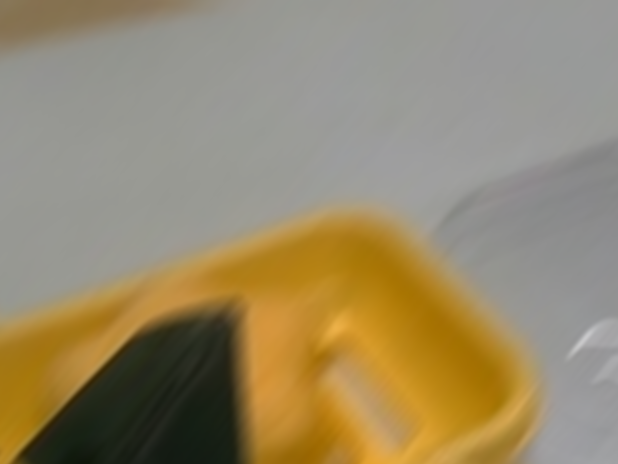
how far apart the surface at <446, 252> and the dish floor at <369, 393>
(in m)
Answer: ~0.070 meters
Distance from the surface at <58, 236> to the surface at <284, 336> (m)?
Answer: That's roughly 0.128 meters.
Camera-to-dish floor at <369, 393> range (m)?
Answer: I'd estimate 0.239 meters.
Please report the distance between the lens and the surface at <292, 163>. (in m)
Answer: It's 0.332 meters away.
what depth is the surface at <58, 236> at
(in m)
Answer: The surface at <58, 236> sits about 0.304 meters away.
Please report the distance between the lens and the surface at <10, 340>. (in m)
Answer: Approximately 0.220 meters.
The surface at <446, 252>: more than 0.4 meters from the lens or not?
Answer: nope
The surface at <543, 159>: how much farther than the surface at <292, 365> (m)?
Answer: My estimate is 0.134 meters.
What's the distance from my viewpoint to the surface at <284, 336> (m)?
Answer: 0.204 meters or so.
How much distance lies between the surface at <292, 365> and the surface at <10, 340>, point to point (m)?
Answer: Close to 0.070 meters.
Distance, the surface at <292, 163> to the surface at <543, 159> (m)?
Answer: Around 0.095 meters.
